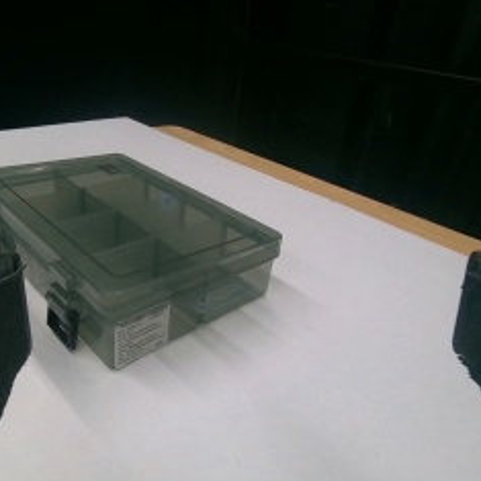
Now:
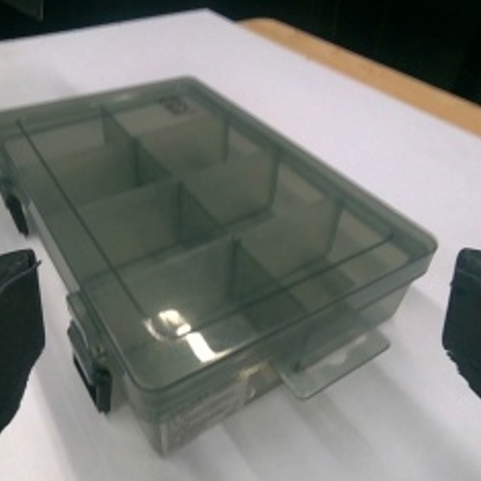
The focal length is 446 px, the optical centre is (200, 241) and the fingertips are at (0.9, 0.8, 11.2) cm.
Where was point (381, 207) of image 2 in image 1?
[246, 219]
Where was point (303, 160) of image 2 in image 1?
[199, 199]
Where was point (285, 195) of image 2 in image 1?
[189, 218]
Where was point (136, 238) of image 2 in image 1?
[90, 240]
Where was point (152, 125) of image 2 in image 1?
[94, 181]
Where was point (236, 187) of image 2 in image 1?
[156, 213]
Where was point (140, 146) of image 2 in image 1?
[86, 192]
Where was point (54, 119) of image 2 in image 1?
[24, 178]
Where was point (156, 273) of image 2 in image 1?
[111, 252]
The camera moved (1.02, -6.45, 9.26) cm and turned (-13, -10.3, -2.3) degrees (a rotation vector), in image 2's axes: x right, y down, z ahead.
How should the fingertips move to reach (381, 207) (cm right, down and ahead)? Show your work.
Same point in image 1: (246, 219)
Lens distortion: small
Corrected for the turn = (246, 219) rotated by (13, 10.3, 2.3) degrees = (336, 115)
Shift in y = 115 - 207 = -92 px
Pixels from centre = 115 - 241 = -126 px
Depth = (focal length × move down - pixels from centre × move ahead) / shift = (446 × (-6.45) - (-126) × 9.26) / (-92) = (-2876.7 - (-1166.76)) / (-92) = -1709.94 / (-92) = 18.6 cm
Right of the camera = (x - centre x) × depth / focal length = (381 - 200) × 18.6 / 446 = 7.5 cm
Down from the camera = (y - centre y) × depth / focal length = (207 - 241) × 18.6 / 446 = -1.4 cm
Offset = (right, down, depth) - fingertips = (7.5, -1.4, 18.6) - (0.9, 0.8, 11.2) = (6.6, -2.2, 7.4) cm
Between the fingers? no
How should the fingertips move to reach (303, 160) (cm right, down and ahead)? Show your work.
Same point in image 1: (199, 199)
Lens distortion: small
Corrected for the turn = (199, 199) rotated by (13, 10.3, 2.3) degrees = (286, 93)
Shift in y = 93 - 160 = -67 px
Pixels from centre = 93 - 241 = -148 px
Depth = (focal length × move down - pixels from centre × move ahead) / shift = (446 × (-6.45) - (-148) × 9.26) / (-67) = (-2876.7 - (-1370.48)) / (-67) = -1506.22 / (-67) = 22.5 cm
Right of the camera = (x - centre x) × depth / focal length = (303 - 200) × 22.5 / 446 = 5.2 cm
Down from the camera = (y - centre y) × depth / focal length = (160 - 241) × 22.5 / 446 = -4.1 cm
Offset = (right, down, depth) - fingertips = (5.2, -4.1, 22.5) - (0.9, 0.8, 11.2) = (4.3, -4.9, 11.3) cm
Between the fingers? no
